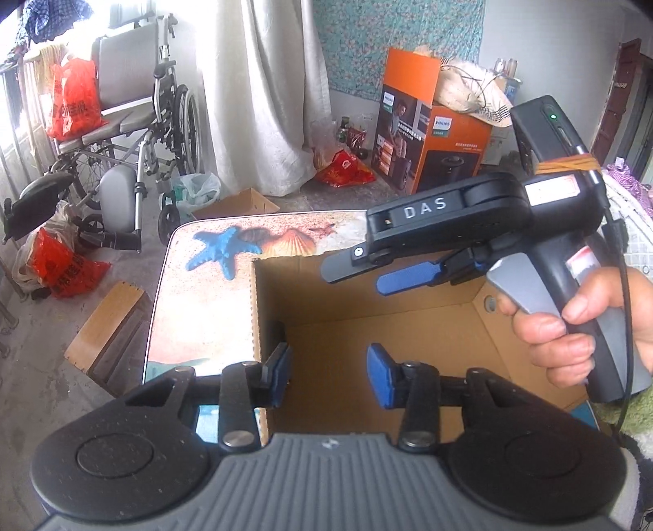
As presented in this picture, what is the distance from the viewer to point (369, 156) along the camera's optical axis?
1820 mm

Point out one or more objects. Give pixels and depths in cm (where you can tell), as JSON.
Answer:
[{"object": "table", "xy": [196, 310], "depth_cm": 37.5}, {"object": "orange appliance box", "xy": [429, 135], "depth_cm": 121.9}, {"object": "wooden stool", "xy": [109, 326], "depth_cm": 65.4}, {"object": "wheelchair", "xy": [135, 135]}, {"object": "small open carton", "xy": [241, 204], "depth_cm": 127.1}, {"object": "open cardboard box", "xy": [408, 326], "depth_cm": 38.5}]

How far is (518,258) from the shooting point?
0.14 metres

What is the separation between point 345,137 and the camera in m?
1.82

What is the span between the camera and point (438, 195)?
12.2cm

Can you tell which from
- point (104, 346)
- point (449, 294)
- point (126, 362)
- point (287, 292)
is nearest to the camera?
point (287, 292)

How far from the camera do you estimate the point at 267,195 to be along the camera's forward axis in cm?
139.3

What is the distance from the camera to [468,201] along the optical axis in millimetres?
116

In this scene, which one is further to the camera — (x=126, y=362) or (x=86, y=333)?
(x=126, y=362)

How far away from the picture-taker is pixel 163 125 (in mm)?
959

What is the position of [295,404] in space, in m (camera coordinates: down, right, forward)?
(0.134, -0.036, 0.301)

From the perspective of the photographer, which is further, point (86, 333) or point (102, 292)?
point (102, 292)

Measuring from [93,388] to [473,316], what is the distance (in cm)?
104.1

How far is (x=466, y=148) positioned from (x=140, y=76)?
1685mm

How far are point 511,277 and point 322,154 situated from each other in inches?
56.68

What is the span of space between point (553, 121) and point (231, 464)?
191 mm

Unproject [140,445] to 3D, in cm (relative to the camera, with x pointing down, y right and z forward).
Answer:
(3.7, -4.2, 5.0)

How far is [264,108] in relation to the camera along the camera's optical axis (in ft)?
3.35
